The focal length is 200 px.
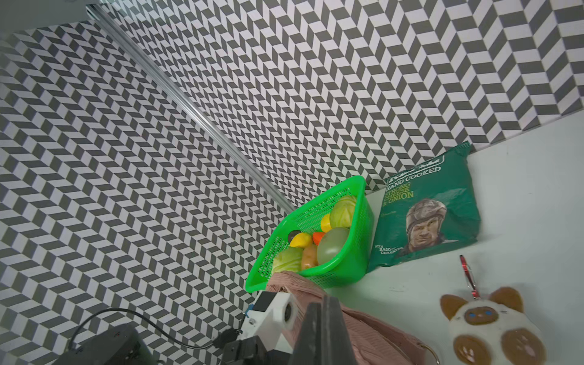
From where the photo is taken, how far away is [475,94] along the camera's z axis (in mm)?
363

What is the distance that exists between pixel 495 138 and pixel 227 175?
76.3cm

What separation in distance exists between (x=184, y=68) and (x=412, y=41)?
61.6 centimetres

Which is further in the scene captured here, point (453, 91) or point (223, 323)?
point (223, 323)

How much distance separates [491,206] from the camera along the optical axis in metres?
0.30

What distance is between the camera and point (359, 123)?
0.49 metres

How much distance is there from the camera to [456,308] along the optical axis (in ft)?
0.77

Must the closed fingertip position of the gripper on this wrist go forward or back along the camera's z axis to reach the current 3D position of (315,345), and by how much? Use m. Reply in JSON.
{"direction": "back", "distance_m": 0.030}

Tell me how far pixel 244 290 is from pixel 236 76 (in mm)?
634

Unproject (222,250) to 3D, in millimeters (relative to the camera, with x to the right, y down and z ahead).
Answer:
(-279, 195, 694)

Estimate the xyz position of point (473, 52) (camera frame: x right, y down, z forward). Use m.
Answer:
(0.275, -0.210, 0.332)

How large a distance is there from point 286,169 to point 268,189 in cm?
15.7

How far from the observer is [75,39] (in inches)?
22.33

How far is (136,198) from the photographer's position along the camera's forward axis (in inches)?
22.41

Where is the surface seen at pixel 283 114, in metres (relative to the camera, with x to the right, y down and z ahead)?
(-0.056, -0.196, 0.568)

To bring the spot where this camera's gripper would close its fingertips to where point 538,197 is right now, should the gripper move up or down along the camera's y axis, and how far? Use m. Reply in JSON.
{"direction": "up", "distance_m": 0.042}

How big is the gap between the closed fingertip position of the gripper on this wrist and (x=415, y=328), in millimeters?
249

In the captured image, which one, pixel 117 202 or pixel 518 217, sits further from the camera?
pixel 117 202

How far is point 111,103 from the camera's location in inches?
23.17

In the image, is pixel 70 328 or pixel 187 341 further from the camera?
pixel 187 341

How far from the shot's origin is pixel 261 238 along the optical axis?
0.81m

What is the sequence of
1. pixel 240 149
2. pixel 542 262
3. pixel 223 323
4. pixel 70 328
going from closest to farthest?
1. pixel 542 262
2. pixel 70 328
3. pixel 223 323
4. pixel 240 149

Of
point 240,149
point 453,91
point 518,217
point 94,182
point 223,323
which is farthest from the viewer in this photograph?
point 240,149

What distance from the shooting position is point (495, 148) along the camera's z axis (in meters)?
0.37

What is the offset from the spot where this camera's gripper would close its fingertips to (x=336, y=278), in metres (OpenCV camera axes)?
(0.055, 0.100, 0.280)

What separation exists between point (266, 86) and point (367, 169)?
0.34 m

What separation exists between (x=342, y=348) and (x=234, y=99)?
66.0 cm
